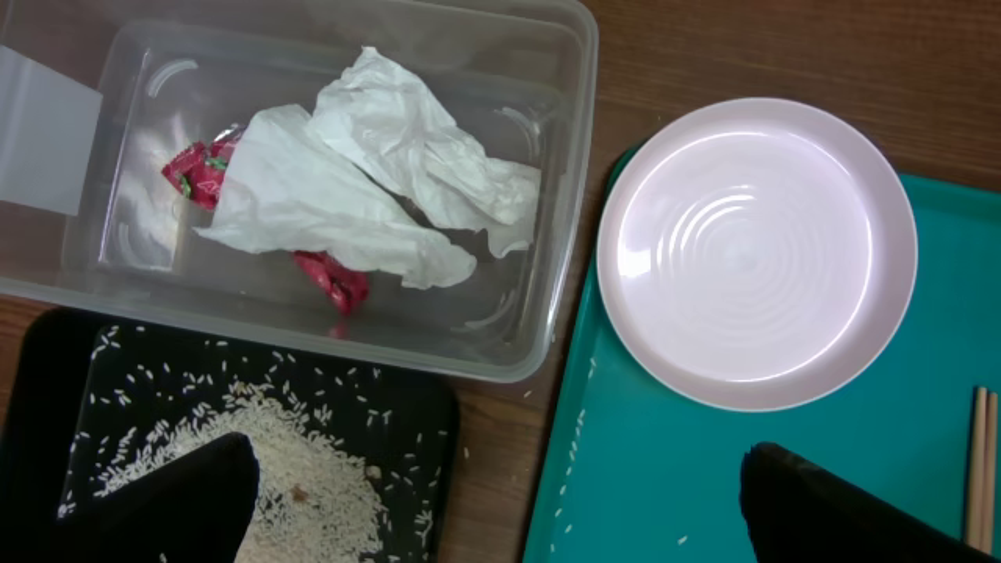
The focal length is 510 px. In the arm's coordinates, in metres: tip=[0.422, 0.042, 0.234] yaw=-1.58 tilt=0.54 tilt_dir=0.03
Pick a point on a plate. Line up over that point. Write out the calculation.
Plate: at (759, 235)
Spot straight below the gripper: (507, 384)
Offset right in the image ≈ 0.158 m
Offset up in the image ≈ 0.084 m
Image right, in the arm's axes = (cos(yaw), sin(yaw)) = (cos(-1.58), sin(-1.58)) = (-0.009, -1.000)
Image up, in the arm's axes = (-sin(yaw), cos(yaw)) = (1.000, -0.009)
Move = offset right · image right + offset up · image up = 0.158 · (-0.009, -1.000) + 0.084 · (1.000, -0.009) = (0.083, -0.159) m
Target = tip + move = (0.422, 0.042) + (0.083, -0.159) = (0.505, -0.117) m
Distance to move = √(0.083² + (-0.159)²) = 0.179 m
Already lined up (within 0.02 m)? 0.179 ≥ 0.02, so no
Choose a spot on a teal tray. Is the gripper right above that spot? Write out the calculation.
Teal tray: at (645, 499)
Spot straight below the gripper: (507, 384)
Offset right in the image ≈ 0.086 m
Offset up in the image ≈ -0.083 m
Image right, in the arm's axes = (cos(yaw), sin(yaw)) = (cos(-1.58), sin(-1.58)) = (-0.009, -1.000)
Image up, in the arm's axes = (-sin(yaw), cos(yaw)) = (1.000, -0.009)
Move = offset right · image right + offset up · image up = 0.086 · (-0.009, -1.000) + (-0.083) · (1.000, -0.009) = (-0.084, -0.085) m
Target = tip + move = (0.422, 0.042) + (-0.084, -0.085) = (0.338, -0.043) m
Distance to move = √((-0.084)² + (-0.085)²) = 0.120 m
Lined up (within 0.02 m)? 0.120 ≥ 0.02, so no
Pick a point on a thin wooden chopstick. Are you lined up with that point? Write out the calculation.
Thin wooden chopstick: at (978, 443)
Spot straight below the gripper: (507, 384)
Offset right in the image ≈ 0.289 m
Offset up in the image ≈ -0.044 m
Image right, in the arm's axes = (cos(yaw), sin(yaw)) = (cos(-1.58), sin(-1.58)) = (-0.009, -1.000)
Image up, in the arm's axes = (-sin(yaw), cos(yaw)) = (1.000, -0.009)
Move = offset right · image right + offset up · image up = 0.289 · (-0.009, -1.000) + (-0.044) · (1.000, -0.009) = (-0.047, -0.289) m
Target = tip + move = (0.422, 0.042) + (-0.047, -0.289) = (0.375, -0.247) m
Distance to move = √((-0.047)² + (-0.289)²) = 0.293 m
Lined up (within 0.02 m)? 0.293 ≥ 0.02, so no
